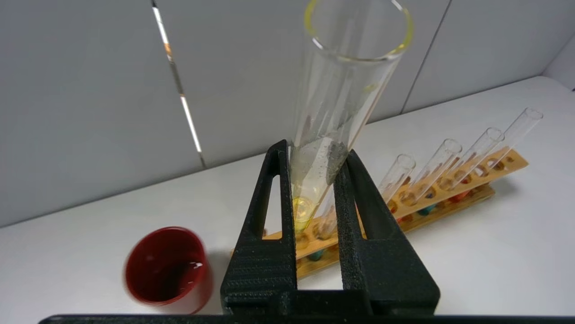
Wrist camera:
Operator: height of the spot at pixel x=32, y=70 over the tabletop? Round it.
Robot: 22 centimeters.
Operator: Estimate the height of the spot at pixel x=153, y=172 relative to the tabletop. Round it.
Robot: 2 centimeters.
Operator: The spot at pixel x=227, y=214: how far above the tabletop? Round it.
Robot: 0 centimeters.
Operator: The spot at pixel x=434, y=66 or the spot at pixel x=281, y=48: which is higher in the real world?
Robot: The spot at pixel x=281, y=48.
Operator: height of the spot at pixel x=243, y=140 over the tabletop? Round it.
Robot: 4 centimeters.
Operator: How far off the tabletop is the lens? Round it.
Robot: 39 centimeters.
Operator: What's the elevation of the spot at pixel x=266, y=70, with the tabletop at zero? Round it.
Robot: 16 centimeters.
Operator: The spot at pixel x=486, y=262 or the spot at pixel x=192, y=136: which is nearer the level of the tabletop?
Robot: The spot at pixel x=486, y=262.
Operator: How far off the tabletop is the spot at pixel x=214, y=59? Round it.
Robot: 19 centimeters.
